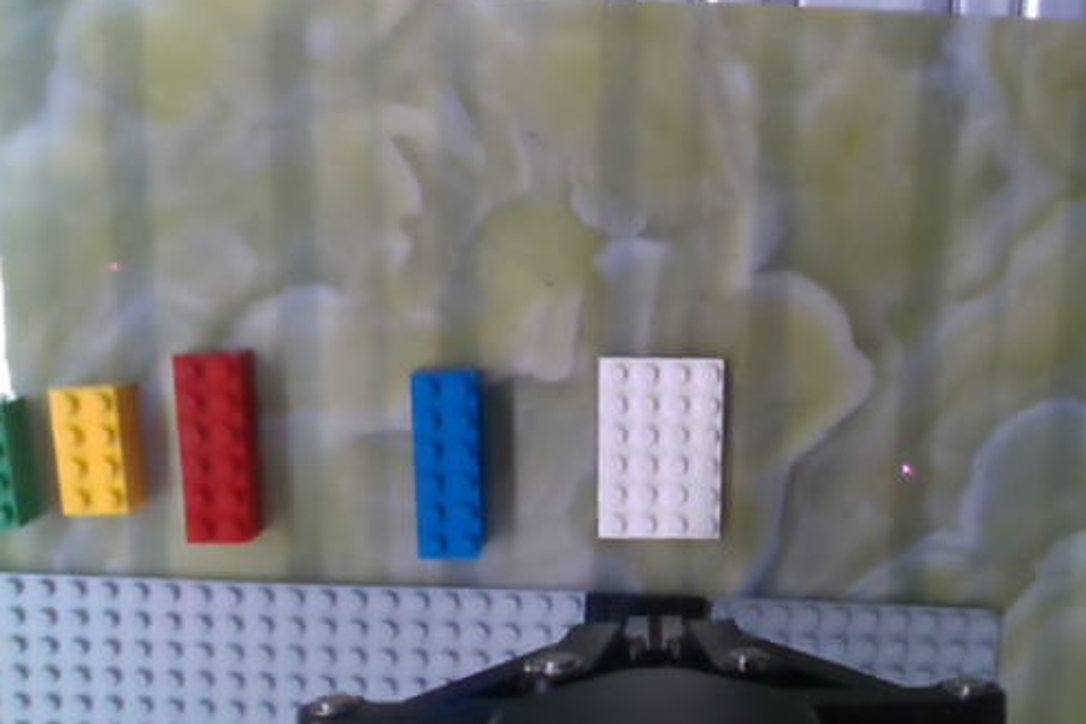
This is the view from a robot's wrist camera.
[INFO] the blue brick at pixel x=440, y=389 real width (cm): 1.6
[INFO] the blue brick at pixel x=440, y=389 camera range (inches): 9.8
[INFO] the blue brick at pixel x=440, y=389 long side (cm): 4.8
